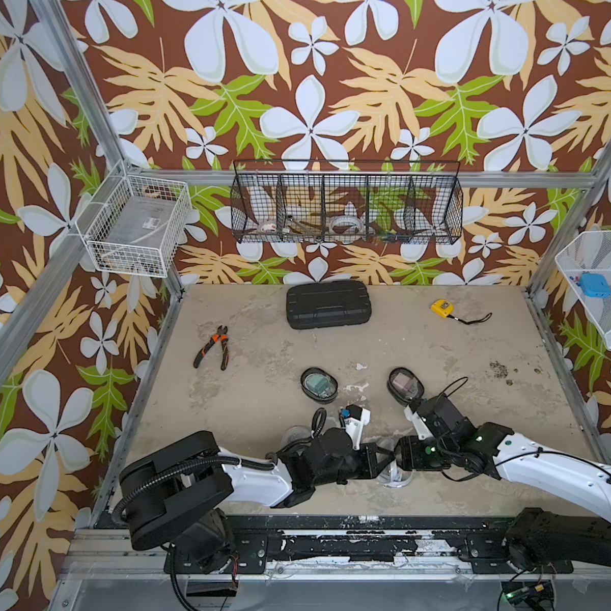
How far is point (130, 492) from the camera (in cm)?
45.3
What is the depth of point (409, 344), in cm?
109.3
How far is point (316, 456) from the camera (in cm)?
64.0
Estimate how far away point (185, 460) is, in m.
0.472
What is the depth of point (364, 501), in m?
0.828
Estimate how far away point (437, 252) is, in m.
1.169
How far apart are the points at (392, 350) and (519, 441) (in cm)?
52.2
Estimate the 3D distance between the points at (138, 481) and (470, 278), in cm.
111.7
